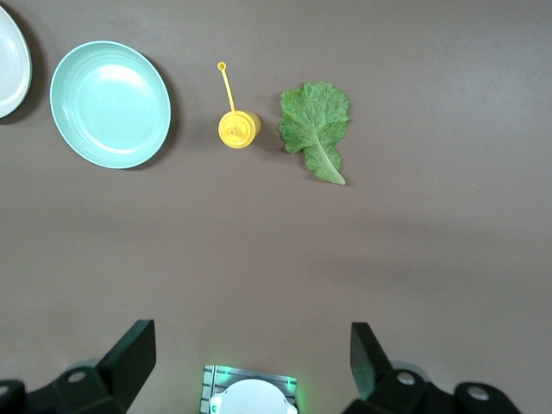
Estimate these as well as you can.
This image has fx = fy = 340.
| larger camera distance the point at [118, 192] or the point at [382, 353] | point at [118, 192] |
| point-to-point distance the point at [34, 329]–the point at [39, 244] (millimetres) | 197 |
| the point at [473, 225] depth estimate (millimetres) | 589 |
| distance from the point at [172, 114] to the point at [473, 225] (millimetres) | 561 |
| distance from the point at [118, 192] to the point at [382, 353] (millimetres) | 589 |
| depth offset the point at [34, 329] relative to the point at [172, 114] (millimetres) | 128 |
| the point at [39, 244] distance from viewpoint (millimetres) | 637 |
